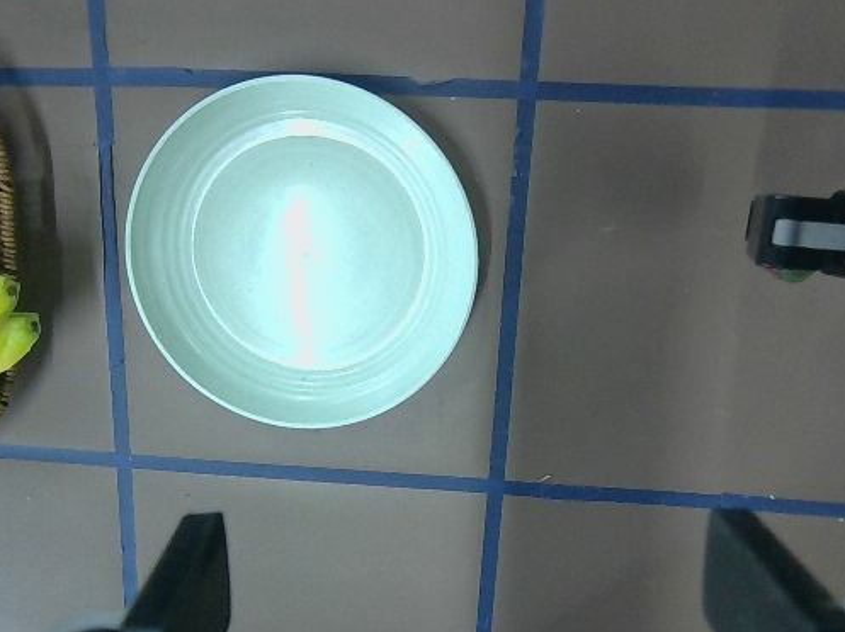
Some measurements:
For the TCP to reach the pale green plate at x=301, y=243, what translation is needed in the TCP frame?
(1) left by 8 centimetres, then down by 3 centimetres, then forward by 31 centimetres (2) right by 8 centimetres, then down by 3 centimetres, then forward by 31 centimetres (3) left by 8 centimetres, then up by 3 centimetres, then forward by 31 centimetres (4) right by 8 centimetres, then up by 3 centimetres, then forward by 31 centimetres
3
